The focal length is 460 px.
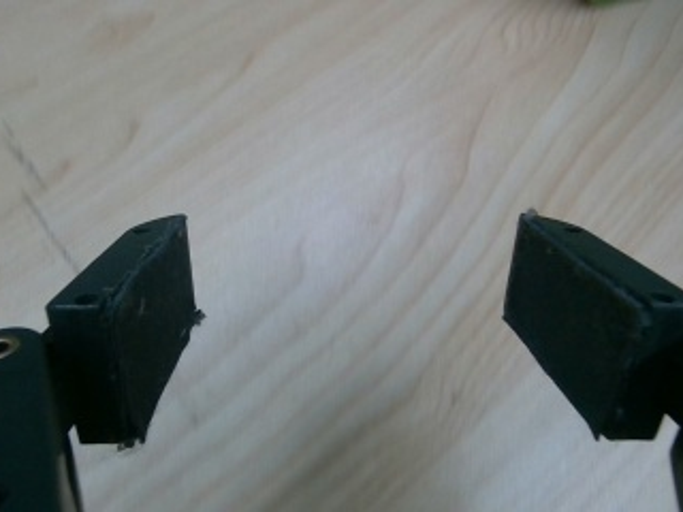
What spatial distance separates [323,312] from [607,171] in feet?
0.424

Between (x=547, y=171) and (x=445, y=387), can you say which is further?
(x=547, y=171)

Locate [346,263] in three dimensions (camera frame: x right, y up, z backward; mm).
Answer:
(2, -3, -168)

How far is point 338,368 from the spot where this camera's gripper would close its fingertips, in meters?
0.059

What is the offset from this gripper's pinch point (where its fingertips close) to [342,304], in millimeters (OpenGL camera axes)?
(0, -21, -53)

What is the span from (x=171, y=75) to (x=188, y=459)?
171 mm

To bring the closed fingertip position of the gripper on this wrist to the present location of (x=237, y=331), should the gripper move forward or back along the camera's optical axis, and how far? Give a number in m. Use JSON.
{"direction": "forward", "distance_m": 0.047}

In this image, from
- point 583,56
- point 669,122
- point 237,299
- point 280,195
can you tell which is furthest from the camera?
point 583,56

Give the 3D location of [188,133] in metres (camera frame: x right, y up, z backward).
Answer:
(-0.066, 0.053, -0.198)

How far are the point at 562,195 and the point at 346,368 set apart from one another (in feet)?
0.359

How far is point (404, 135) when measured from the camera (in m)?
0.199

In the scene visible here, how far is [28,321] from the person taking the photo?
0.512ft

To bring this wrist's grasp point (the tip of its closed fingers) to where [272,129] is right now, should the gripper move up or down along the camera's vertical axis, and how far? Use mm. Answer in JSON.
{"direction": "up", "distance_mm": 50}

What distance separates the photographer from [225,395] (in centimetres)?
14.5

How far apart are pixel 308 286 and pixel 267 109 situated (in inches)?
3.52

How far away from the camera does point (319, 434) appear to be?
0.140 metres

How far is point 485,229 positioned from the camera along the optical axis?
0.177m

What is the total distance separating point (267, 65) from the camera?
220mm

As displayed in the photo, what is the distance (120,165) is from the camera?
190 mm

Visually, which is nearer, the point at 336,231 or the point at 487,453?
the point at 487,453

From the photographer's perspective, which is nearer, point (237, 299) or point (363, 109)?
point (237, 299)

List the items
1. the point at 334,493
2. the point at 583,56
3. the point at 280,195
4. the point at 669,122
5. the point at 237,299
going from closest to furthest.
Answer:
1. the point at 334,493
2. the point at 237,299
3. the point at 280,195
4. the point at 669,122
5. the point at 583,56

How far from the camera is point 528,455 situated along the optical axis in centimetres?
13.9

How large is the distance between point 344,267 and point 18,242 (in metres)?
0.125

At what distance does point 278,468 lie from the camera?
13.6 cm

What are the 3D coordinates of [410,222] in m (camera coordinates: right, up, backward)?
(0.026, 0.013, -0.177)

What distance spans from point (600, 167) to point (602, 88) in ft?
0.157
